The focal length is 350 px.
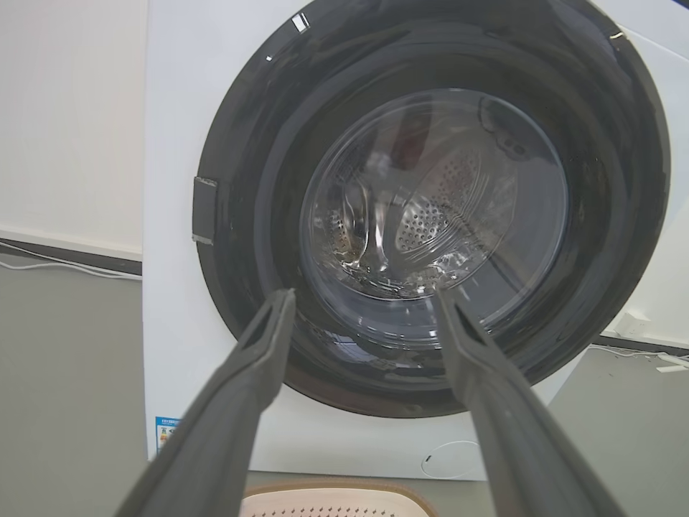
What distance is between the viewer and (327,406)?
0.476m

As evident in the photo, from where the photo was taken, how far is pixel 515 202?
1.262 feet

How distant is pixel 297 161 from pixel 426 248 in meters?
0.187

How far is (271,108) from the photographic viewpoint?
289 millimetres

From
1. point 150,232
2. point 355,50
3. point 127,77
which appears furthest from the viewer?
point 127,77

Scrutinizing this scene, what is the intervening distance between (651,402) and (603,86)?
0.954 metres

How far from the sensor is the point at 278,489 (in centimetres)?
41.8

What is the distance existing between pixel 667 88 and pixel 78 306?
1.100 meters

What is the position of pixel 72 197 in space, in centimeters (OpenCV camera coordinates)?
(-71.3, -15.9, 92.4)

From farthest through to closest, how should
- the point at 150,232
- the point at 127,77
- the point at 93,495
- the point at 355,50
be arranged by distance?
the point at 127,77, the point at 93,495, the point at 150,232, the point at 355,50

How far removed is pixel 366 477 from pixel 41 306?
792 millimetres

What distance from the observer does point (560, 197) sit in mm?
360

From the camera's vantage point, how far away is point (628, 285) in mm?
366

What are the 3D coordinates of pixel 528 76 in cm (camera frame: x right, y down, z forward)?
(16.1, -16.0, 28.5)

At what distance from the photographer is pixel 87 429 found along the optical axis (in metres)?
0.579

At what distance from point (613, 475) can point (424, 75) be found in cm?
82.1

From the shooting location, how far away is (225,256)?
34.0 cm

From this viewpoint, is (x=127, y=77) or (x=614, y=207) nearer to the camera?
(x=614, y=207)

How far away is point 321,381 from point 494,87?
36.4 cm

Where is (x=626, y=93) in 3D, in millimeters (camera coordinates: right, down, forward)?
(248, -146, 278)

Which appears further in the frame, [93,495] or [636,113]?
[93,495]

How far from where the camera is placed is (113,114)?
32.34 inches
